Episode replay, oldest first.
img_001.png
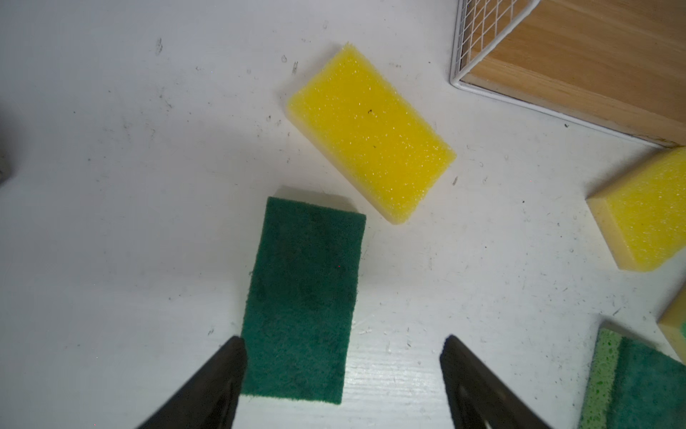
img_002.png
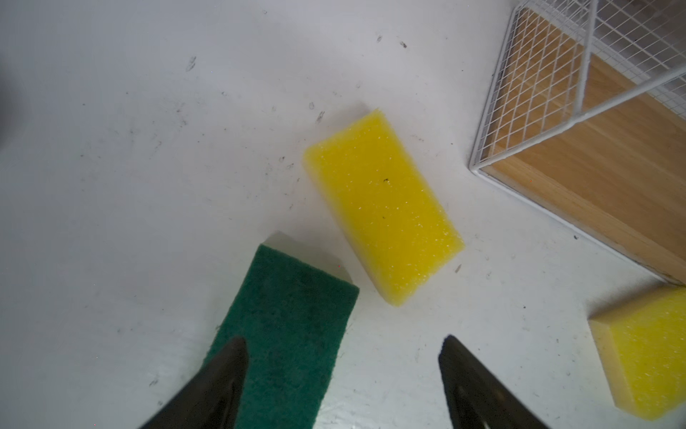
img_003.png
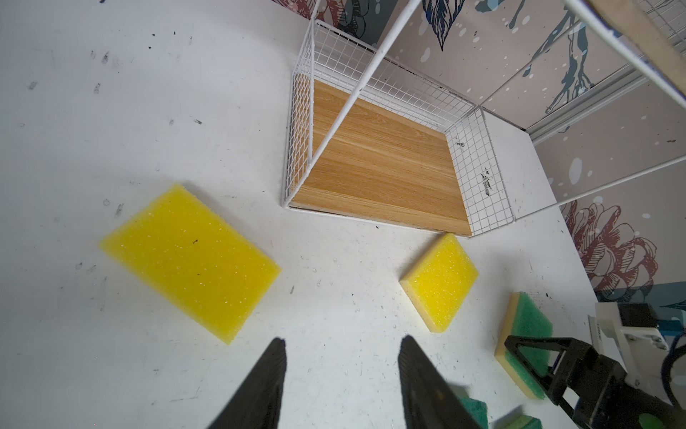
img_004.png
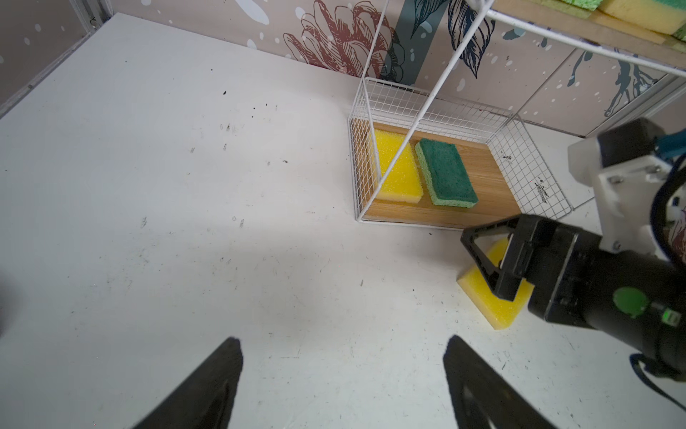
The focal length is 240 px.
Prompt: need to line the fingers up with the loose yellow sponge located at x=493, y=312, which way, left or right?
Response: right

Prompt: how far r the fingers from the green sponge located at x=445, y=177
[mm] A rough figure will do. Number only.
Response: 339

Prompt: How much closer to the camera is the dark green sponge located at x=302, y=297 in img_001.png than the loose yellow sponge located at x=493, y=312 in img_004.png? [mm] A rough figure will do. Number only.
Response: 141

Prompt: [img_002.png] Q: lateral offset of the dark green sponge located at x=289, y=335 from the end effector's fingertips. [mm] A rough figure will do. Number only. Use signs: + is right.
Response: -29

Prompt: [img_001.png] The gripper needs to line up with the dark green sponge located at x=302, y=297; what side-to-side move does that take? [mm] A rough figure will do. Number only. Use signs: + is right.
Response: -24

